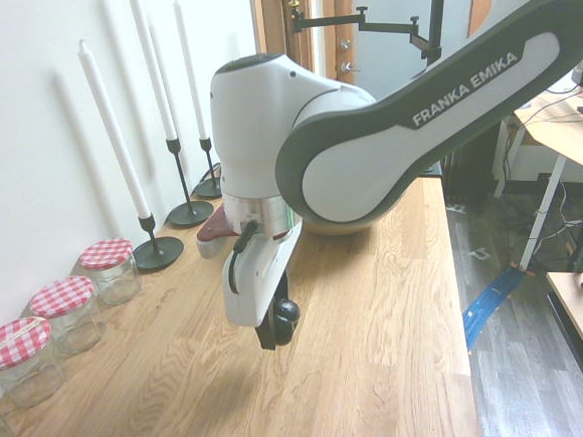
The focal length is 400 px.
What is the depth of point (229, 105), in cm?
36.3
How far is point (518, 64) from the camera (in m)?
0.277
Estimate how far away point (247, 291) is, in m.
0.388
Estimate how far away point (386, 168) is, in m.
0.294
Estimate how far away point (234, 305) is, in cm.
39.7
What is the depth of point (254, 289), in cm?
38.8
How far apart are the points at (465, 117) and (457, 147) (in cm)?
2.3
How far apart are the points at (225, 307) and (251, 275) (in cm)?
4.9
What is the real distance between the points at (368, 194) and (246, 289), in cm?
16.6
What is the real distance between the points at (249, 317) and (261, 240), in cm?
7.9
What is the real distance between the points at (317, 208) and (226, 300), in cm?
15.9
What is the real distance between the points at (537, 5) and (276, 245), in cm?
33.1
